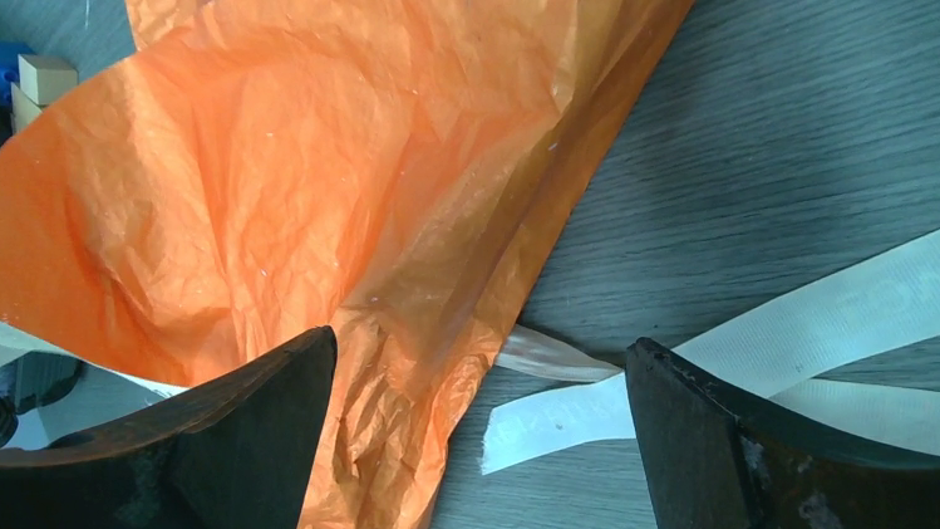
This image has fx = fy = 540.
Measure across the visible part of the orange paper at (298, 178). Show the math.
True size: about 18.1 cm
Edge pixels: (95, 78), (527, 292)
Apparent size = sqrt((527 - 95)^2 + (292 - 78)^2) = 482 px
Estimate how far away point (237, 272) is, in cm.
22.2
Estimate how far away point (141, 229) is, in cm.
21.9
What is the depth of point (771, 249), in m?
0.159
